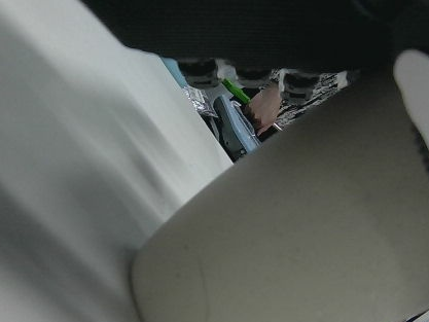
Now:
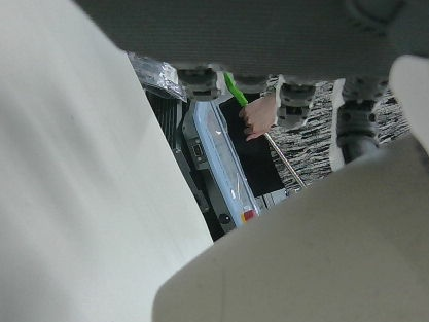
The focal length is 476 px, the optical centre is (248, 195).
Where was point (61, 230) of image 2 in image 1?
hidden
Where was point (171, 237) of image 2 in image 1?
hidden
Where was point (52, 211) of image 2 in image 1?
hidden
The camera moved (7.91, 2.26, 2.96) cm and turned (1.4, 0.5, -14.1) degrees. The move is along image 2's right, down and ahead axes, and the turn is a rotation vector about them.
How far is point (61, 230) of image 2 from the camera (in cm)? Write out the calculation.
Match in image 1: hidden, so can't triangulate
Depth by eye ≈ 25.1 cm
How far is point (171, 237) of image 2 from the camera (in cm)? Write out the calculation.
Match in image 1: hidden, so can't triangulate
Depth by eye ≈ 42.9 cm
